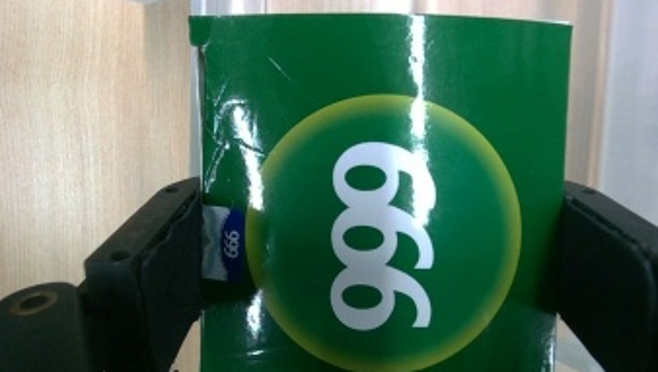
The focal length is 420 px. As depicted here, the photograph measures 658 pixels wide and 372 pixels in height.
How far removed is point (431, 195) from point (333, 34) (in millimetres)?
34

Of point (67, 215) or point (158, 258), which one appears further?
point (67, 215)

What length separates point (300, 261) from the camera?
80 mm

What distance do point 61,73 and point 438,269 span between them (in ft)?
0.73

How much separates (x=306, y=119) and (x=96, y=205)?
0.19 meters

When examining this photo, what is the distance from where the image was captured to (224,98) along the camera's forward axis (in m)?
0.08

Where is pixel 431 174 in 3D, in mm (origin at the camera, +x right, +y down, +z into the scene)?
(19, -2, 77)

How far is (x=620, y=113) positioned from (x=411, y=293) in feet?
0.69

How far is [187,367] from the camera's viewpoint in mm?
229

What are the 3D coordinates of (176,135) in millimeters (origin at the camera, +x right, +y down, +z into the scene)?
(-80, -27, 221)

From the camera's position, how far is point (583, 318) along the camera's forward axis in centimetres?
7.9

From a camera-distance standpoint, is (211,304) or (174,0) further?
(174,0)

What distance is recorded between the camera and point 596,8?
217 mm

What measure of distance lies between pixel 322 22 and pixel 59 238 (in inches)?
8.46

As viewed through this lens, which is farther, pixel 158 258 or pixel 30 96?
pixel 30 96

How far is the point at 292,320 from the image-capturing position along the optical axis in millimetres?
82

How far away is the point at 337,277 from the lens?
0.263 feet

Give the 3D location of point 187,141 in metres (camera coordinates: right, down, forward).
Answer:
(-0.073, -0.023, 0.221)

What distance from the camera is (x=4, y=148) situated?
0.22 metres

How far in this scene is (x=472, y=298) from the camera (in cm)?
8.1

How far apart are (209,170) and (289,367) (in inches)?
1.63
